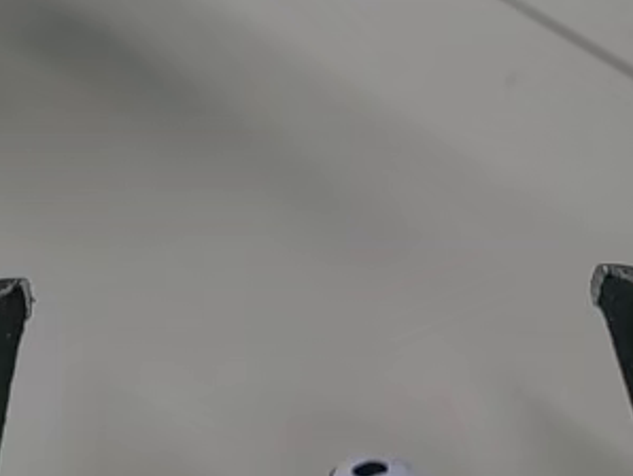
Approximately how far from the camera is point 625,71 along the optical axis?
21.5cm

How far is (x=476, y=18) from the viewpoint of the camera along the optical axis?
0.221 metres

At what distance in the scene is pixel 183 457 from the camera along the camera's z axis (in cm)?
13.2

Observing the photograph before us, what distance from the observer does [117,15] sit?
211mm

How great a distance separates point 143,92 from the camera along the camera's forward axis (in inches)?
7.73

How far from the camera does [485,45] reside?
216 mm

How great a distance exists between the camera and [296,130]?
0.192 m
